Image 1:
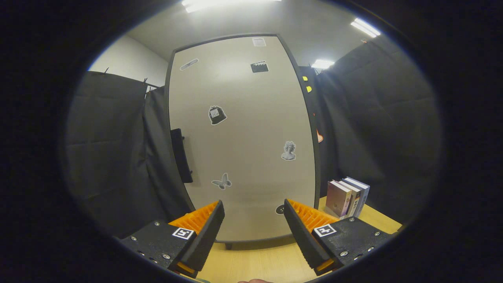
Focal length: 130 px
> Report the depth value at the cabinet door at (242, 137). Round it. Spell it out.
Twenty-nine centimetres.
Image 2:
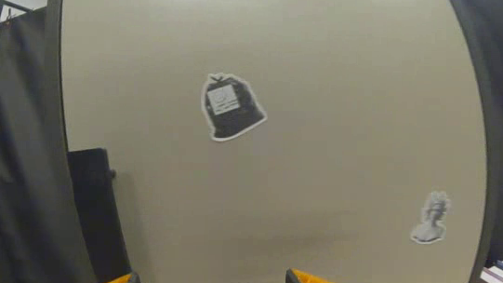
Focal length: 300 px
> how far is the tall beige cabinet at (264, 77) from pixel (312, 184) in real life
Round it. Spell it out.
Nine centimetres.
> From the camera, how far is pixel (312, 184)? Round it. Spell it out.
Twenty-one centimetres.
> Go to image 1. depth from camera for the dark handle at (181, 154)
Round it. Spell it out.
Twenty-eight centimetres.
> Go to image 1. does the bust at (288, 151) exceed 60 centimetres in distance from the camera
No.
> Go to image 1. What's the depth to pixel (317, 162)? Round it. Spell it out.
Thirty centimetres.
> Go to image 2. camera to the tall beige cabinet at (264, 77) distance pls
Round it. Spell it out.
Twenty-one centimetres.
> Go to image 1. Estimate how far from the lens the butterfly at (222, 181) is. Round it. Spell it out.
Thirty centimetres.
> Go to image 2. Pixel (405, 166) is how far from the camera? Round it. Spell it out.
Twenty-one centimetres.
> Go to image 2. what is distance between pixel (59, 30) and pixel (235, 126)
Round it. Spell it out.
Nineteen centimetres.
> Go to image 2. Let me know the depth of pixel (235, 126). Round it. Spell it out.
Twenty-one centimetres.
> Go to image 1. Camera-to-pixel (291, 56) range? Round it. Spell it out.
Twenty-nine centimetres.
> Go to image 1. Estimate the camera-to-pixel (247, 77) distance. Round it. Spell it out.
Twenty-nine centimetres.
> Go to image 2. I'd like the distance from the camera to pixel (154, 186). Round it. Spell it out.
Twenty-one centimetres.
